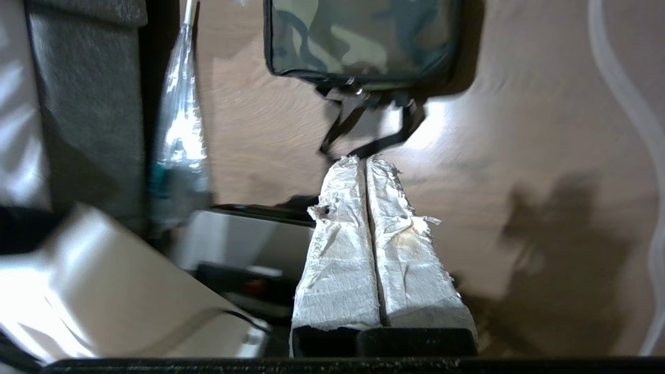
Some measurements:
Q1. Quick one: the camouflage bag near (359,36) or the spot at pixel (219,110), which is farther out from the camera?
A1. The spot at pixel (219,110)

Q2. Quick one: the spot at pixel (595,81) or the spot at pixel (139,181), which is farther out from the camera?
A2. The spot at pixel (139,181)

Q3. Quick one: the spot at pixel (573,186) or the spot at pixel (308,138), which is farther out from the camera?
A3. The spot at pixel (308,138)

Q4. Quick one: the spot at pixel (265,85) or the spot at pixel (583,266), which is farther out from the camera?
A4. The spot at pixel (265,85)

